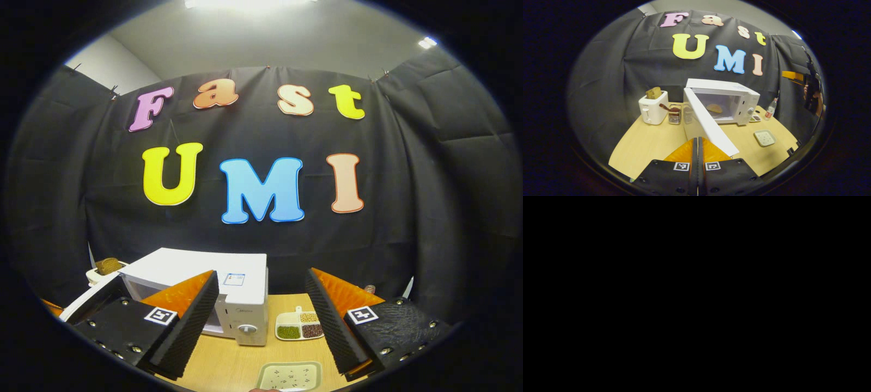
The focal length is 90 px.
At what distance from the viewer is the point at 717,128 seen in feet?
0.530

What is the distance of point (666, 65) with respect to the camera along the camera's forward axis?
2.245 feet

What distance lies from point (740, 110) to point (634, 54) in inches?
40.98

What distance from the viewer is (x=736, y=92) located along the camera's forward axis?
438 millimetres

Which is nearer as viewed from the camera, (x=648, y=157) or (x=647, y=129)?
(x=648, y=157)

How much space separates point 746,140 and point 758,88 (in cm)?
85.2

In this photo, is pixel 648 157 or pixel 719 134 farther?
pixel 648 157

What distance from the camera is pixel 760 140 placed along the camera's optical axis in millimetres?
367

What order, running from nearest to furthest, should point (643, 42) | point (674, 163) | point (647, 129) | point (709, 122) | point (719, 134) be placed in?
point (674, 163) → point (719, 134) → point (709, 122) → point (647, 129) → point (643, 42)

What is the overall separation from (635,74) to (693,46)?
610 mm

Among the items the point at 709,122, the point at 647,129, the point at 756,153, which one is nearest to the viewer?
the point at 709,122

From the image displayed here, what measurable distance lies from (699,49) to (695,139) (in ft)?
2.746

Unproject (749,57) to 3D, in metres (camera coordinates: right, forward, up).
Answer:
(0.624, 0.782, 0.576)

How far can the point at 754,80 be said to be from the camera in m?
0.890

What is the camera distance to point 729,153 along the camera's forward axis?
0.103m

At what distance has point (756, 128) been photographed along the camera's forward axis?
484 millimetres

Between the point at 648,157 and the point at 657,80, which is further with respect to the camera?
the point at 657,80

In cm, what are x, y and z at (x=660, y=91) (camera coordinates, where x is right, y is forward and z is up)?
(-24.0, 54.3, 6.2)

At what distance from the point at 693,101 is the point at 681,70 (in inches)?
22.59

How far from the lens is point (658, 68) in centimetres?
67.5

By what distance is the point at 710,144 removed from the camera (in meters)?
0.112

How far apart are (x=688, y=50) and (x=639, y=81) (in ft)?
1.843

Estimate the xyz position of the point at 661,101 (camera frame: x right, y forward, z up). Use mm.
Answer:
(-206, 480, -14)
